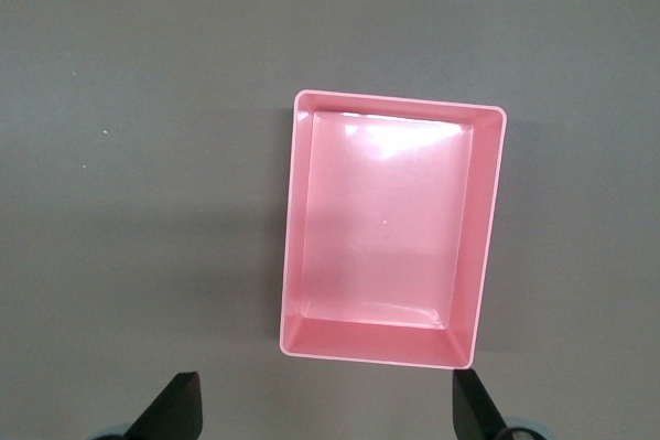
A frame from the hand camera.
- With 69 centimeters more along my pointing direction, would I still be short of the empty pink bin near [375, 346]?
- No
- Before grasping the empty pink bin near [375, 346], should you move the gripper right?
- Yes
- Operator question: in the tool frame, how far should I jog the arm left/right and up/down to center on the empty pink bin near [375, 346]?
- Right 4.1 centimeters, down 15.0 centimeters
